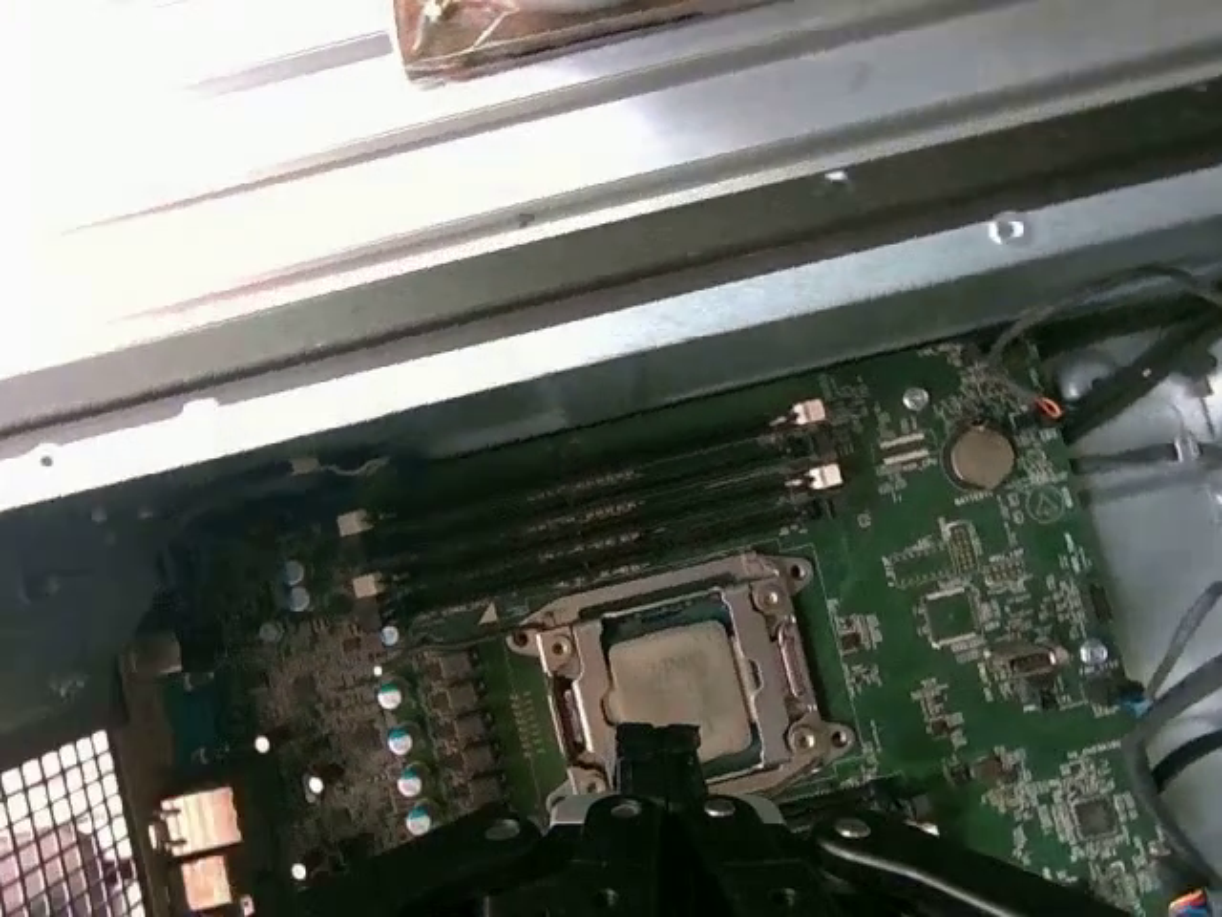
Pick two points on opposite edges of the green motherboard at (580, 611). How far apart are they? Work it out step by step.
Physical size ≈ 30.8 cm
Opposite edges: (181, 599), (1108, 629)
Size in pixels = sqrt((1108 - 181)^2 + (629 - 599)^2) = 927 px
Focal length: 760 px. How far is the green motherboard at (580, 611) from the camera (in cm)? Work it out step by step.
Distance = focal length * physical size / size in pixels = 760 * 30.8 / 927 = 25.3 cm
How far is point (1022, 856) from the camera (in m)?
0.244
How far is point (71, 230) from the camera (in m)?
0.287
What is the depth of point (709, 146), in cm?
28.0
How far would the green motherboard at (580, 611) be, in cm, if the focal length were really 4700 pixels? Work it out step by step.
Distance = focal length * physical size / size in pixels = 4700 * 30.8 / 927 = 156.2 cm
